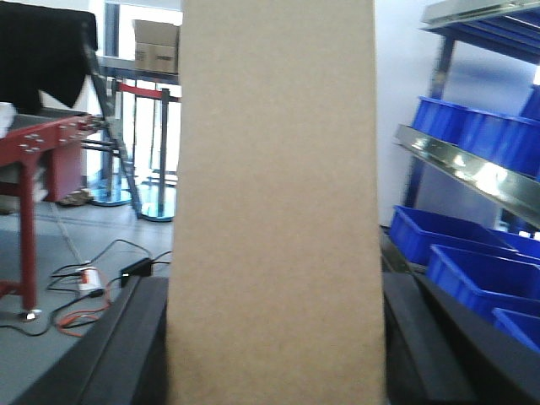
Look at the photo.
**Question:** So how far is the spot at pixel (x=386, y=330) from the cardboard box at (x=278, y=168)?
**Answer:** Approximately 4.2 centimetres.

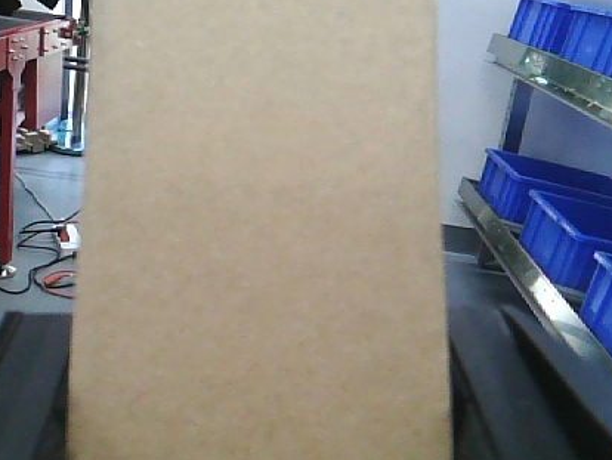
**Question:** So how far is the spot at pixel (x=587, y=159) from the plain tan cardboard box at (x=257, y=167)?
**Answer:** Approximately 290.5 centimetres.

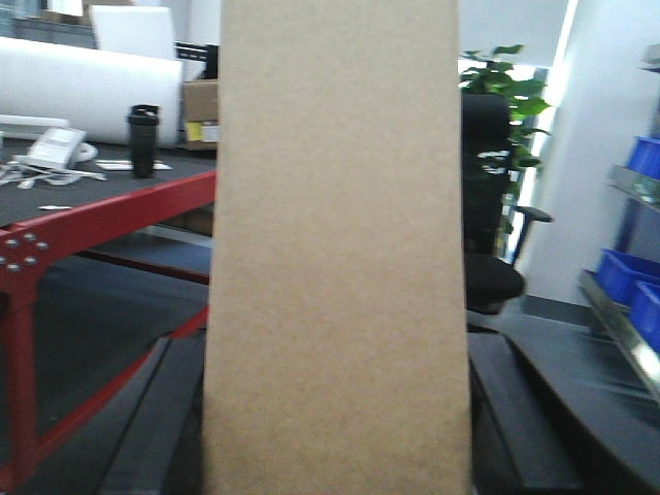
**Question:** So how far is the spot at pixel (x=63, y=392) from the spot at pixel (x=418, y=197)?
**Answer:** Approximately 198.7 centimetres.

